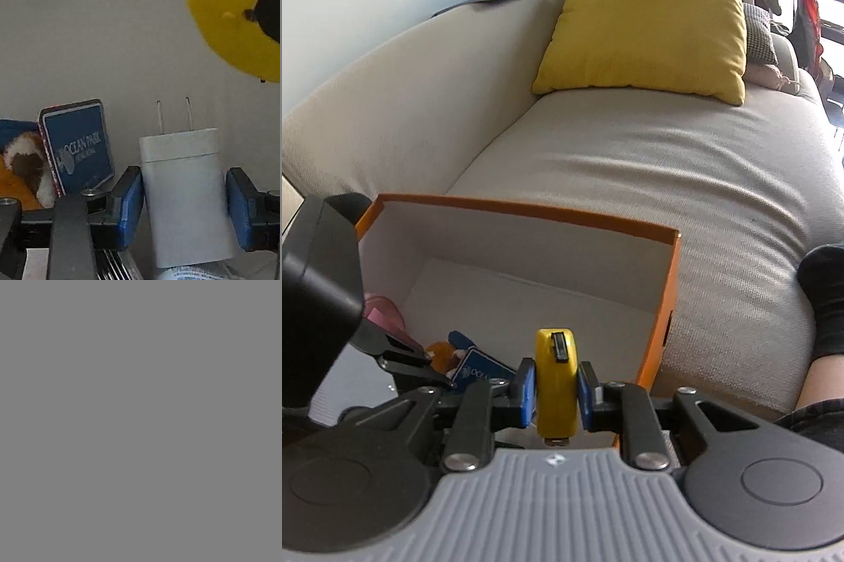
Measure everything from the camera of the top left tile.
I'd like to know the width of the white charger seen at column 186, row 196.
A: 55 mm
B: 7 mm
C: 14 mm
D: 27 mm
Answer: D: 27 mm
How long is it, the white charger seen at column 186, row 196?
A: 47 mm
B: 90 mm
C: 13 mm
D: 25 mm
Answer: A: 47 mm
